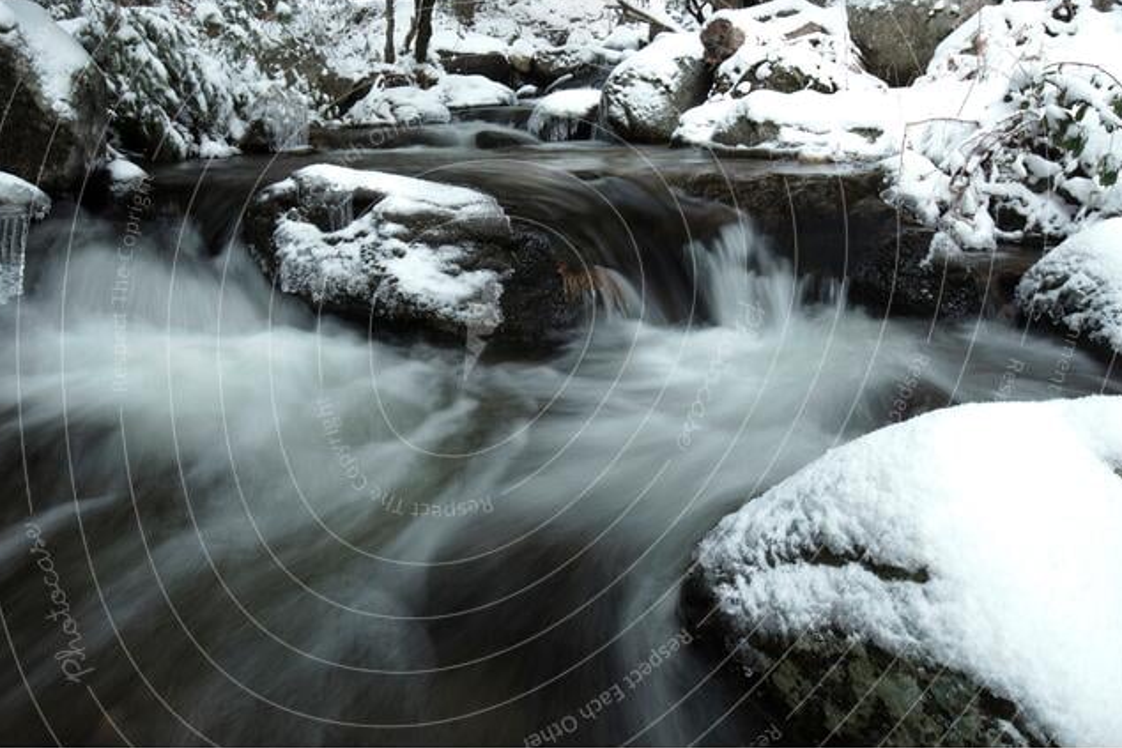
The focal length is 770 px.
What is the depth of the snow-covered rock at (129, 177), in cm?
454.5
